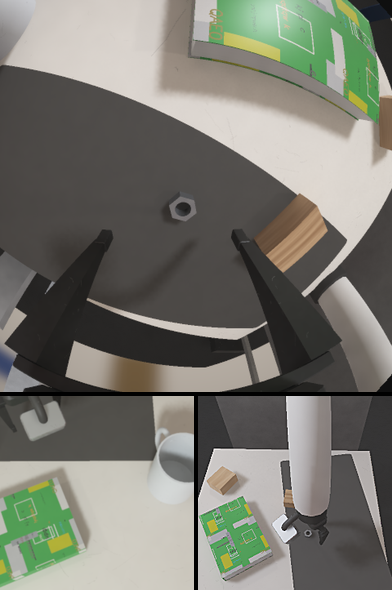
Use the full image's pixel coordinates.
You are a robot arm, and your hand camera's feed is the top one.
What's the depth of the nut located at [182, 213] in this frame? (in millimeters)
140 mm
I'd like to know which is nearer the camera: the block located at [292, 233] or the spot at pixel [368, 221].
the block located at [292, 233]
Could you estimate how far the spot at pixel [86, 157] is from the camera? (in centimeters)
11.4 cm
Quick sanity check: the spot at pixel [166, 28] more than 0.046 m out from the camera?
yes
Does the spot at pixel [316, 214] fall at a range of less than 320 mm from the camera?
yes
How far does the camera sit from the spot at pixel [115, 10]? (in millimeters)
68 mm
